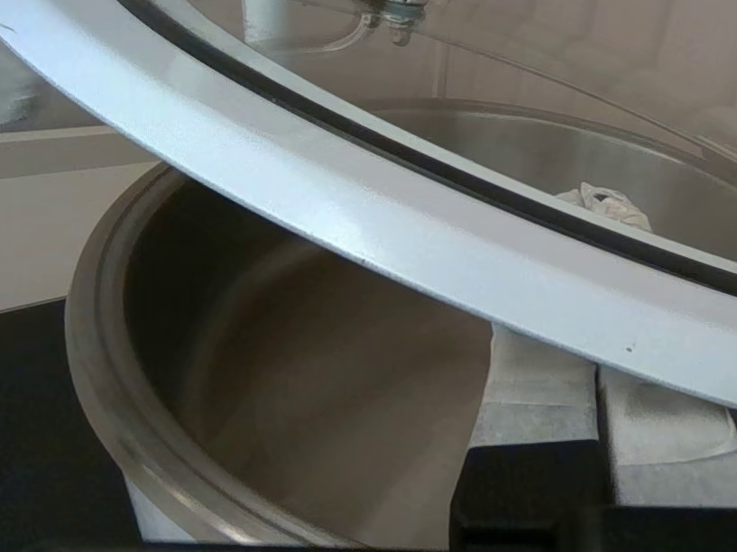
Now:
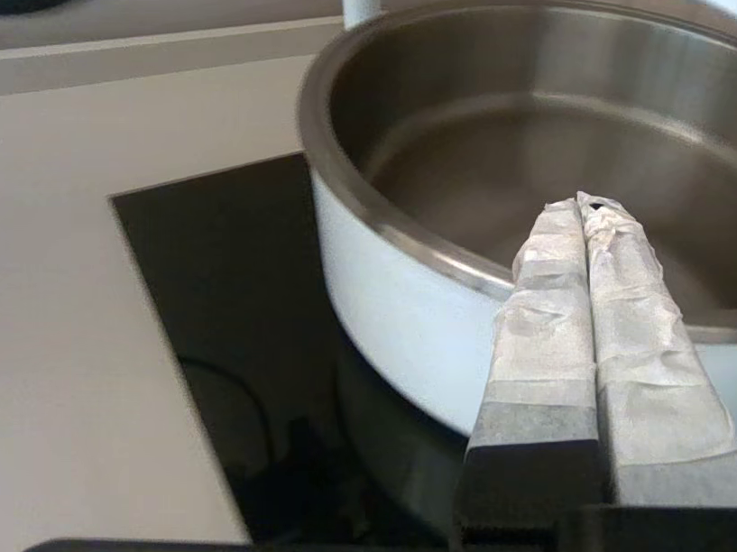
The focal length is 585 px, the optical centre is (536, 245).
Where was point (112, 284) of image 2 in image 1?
out of view
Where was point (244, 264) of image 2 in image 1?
[22, 443]
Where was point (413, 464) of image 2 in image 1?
out of view
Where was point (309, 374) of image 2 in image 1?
out of view
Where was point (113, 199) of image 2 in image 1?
out of view
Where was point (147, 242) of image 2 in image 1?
out of view
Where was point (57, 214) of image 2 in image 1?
out of view
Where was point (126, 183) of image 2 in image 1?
out of view
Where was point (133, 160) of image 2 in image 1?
out of view
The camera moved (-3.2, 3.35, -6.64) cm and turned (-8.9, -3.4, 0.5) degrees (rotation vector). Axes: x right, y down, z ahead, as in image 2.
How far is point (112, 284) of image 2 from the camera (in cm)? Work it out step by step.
In image 1: out of view, so can't triangulate
Estimated depth ≈ 30.2 cm
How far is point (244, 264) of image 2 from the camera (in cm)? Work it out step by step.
In image 1: (22, 443)
Lens distortion: small
Without the rotation = (22, 443) rotated by (8.9, 3.4, -0.5) degrees = (99, 343)
Disparity in x = 99 - 244 = -145 px
Pixels from centre = 99 - 536 = -437 px
Depth = (focal length · move right - pixels from centre · move ahead) / disparity = (585 · (-3.2) - (-437) · (-6.64)) / (-145) = (-1872 - 2901.68) / (-145) = -4773.68 / (-145) = 32.9 cm
